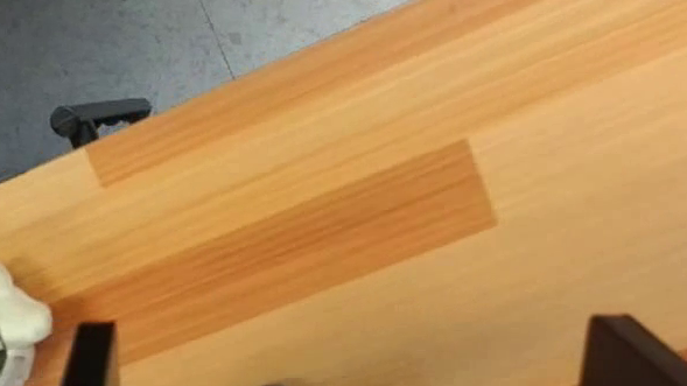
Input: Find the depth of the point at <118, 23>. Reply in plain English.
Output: About 83.2 centimetres from the camera.
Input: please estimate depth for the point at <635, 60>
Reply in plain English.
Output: 28.9 centimetres.
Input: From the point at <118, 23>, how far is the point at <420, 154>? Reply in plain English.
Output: Close to 61.6 centimetres.
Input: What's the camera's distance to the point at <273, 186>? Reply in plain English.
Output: 28.8 centimetres from the camera.
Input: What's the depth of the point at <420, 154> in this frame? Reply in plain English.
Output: Approximately 28.8 centimetres.
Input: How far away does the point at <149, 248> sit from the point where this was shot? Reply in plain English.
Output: The depth is 28.9 centimetres.
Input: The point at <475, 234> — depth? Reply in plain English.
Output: About 29.3 centimetres.
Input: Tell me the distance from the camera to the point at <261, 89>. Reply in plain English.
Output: It's 28.7 centimetres away.
